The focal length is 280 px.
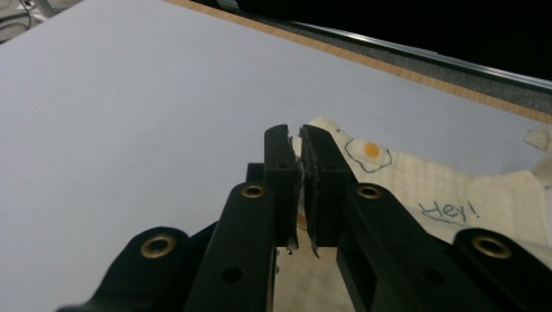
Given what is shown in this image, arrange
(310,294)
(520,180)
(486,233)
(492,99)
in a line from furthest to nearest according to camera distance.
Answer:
(492,99), (520,180), (310,294), (486,233)

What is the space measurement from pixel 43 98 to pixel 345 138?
22.7cm

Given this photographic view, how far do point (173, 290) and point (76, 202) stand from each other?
0.494 feet

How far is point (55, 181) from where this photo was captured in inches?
6.87

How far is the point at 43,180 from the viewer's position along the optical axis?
175 millimetres

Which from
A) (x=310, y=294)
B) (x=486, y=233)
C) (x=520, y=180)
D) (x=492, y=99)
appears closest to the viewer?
(x=486, y=233)

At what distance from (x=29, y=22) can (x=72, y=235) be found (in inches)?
63.01

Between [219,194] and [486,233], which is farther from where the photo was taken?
[219,194]

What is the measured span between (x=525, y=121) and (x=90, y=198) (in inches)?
11.77

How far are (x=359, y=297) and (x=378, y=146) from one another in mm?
121

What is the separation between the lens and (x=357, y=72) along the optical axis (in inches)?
9.17

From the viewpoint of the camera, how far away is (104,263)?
0.482 ft

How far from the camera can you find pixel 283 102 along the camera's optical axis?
0.21m

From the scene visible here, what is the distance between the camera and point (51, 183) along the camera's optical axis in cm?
17.3

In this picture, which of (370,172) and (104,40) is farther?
(104,40)

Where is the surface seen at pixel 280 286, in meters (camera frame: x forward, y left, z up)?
(0.141, -0.002, -0.066)

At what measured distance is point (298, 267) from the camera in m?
0.15

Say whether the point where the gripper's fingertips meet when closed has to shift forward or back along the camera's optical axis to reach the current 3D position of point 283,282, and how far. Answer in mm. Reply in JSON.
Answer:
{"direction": "forward", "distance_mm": 35}

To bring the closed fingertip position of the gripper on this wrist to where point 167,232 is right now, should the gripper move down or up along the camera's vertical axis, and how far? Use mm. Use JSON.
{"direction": "down", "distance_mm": 22}

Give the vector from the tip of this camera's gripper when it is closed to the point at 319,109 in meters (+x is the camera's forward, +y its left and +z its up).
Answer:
(0.101, -0.027, 0.030)

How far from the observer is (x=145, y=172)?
178mm

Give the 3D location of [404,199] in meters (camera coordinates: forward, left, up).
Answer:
(0.158, -0.072, -0.024)

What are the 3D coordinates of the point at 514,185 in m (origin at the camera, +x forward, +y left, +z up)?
(0.162, -0.138, -0.017)

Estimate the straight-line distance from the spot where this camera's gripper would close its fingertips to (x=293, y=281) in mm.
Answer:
77

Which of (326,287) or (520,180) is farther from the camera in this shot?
(520,180)

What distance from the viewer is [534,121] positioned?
20.4cm
